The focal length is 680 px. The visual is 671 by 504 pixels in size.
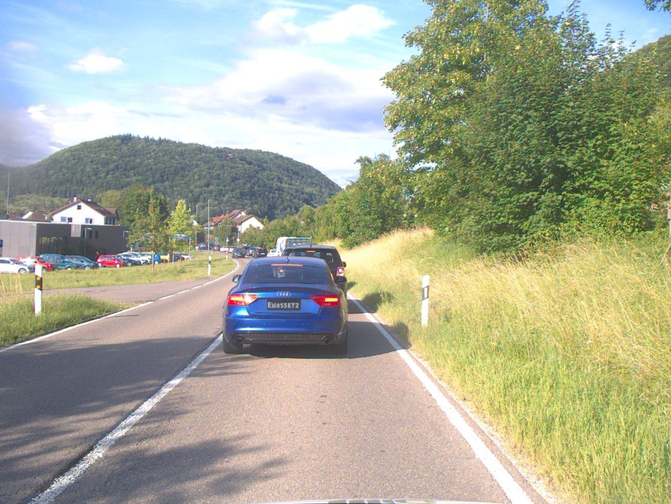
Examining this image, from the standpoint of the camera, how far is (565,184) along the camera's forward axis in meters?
19.6

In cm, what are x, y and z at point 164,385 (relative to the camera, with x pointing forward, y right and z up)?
(768, -193, -143)

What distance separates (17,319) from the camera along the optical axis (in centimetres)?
1183

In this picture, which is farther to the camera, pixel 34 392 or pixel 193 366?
pixel 193 366

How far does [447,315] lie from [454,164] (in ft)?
35.0

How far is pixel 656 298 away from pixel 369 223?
51.0 meters

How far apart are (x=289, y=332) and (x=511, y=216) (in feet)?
43.0

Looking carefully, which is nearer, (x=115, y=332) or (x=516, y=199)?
(x=115, y=332)

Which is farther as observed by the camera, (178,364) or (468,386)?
(178,364)

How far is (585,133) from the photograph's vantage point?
20.8 meters

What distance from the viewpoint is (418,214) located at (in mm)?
31755

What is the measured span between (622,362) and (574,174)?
41.7 feet

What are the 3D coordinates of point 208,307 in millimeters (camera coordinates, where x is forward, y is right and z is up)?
(17642, -3288, -1373)

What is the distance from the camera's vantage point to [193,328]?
1295 cm

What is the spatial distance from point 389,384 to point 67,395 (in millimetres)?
3486

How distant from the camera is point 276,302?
929 centimetres

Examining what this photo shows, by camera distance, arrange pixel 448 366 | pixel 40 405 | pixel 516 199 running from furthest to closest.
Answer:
pixel 516 199 > pixel 448 366 > pixel 40 405

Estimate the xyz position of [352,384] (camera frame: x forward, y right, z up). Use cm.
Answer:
(772, 19, -143)

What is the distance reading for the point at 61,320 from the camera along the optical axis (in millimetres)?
12865

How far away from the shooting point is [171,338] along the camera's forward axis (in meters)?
11.5

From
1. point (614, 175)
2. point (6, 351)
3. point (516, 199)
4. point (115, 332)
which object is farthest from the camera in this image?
point (516, 199)

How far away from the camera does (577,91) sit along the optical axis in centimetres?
2000

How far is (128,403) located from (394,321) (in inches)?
320
